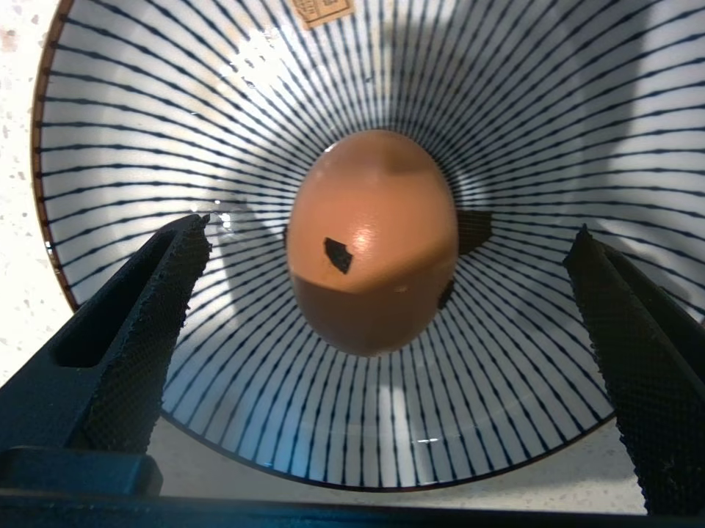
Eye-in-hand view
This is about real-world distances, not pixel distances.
Straight-line distance, the spot at x=335, y=479 to the spot at x=420, y=66: 13.0 cm.
Of the spot at x=496, y=383 and the spot at x=420, y=66, the lower depth value goes to the spot at x=420, y=66.
The spot at x=494, y=462 and the spot at x=433, y=106 sit about 11.3 cm from each other.
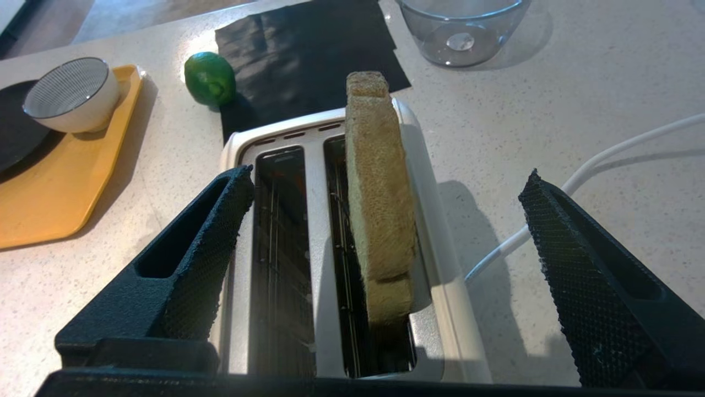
Straight-line distance, the spot at x=115, y=203 to the spot at x=243, y=180: 40.2 cm.
Of the spot at x=155, y=91 and the spot at x=653, y=102, the lower depth value goes to the spot at x=653, y=102.
The spot at x=155, y=91 and the spot at x=629, y=81 sit about 62.0 cm from each other.
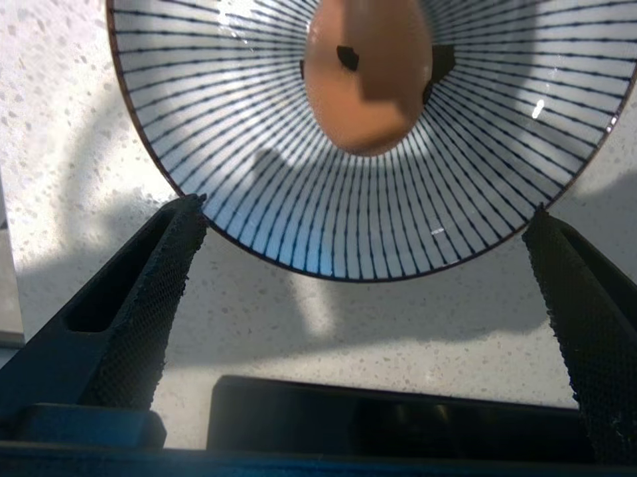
Straight-line distance, the spot at x=231, y=183 to the spot at x=514, y=64: 12.3 cm.
The spot at x=428, y=148 and the spot at x=633, y=382 sit about 12.5 cm from each other.
